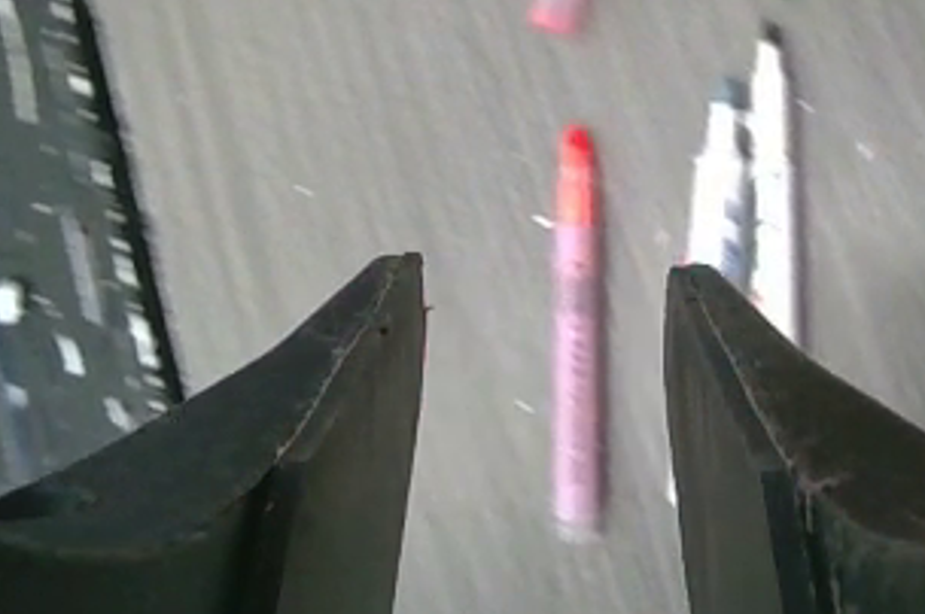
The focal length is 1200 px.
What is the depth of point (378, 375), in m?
0.109
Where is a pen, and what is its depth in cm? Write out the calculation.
Pixel: (579, 229)
Edge pixels: (578, 126), (578, 539)
Span in the image = 539 - 126 = 413 px
Actual span ≈ 10.6 cm
Depth = focal length × actual span / span in the image = 1200 × 10.6 / 413 = 30.8 cm
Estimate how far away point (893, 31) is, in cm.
28.9
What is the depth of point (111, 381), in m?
0.373
